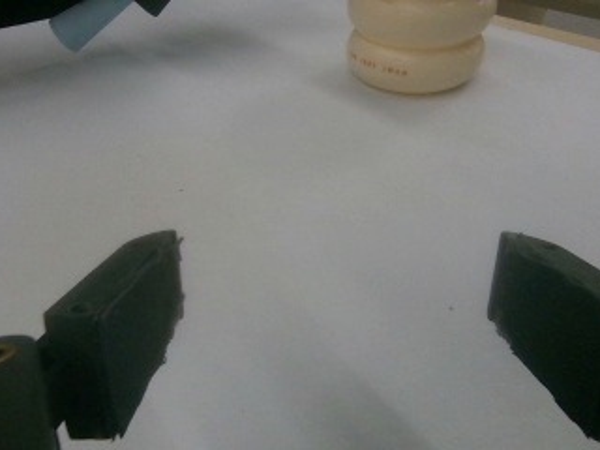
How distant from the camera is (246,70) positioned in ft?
1.141

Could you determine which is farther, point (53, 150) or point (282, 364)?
point (53, 150)

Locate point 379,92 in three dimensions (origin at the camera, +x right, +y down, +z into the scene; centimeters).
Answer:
(6.1, -10.0, 30.9)

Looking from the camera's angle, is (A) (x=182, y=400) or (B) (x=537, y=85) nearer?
(A) (x=182, y=400)

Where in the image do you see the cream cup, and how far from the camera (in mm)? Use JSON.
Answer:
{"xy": [419, 47], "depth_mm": 275}

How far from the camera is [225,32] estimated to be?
419mm

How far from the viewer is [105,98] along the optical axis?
12.51 inches

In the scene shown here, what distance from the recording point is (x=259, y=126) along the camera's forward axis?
0.914ft

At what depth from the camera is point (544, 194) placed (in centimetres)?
21.8

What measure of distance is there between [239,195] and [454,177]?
122 mm

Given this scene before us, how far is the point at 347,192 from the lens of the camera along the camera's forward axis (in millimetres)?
224

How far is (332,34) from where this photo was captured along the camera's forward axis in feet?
1.323

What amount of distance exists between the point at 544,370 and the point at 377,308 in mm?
89

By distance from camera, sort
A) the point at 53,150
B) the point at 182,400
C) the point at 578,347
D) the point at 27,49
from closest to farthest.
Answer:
the point at 578,347, the point at 182,400, the point at 53,150, the point at 27,49

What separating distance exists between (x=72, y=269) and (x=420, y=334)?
160mm

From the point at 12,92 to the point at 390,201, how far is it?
1.059 ft

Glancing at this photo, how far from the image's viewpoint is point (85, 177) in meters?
0.244

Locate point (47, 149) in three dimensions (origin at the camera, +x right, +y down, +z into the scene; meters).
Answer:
(-0.167, -0.050, 0.269)
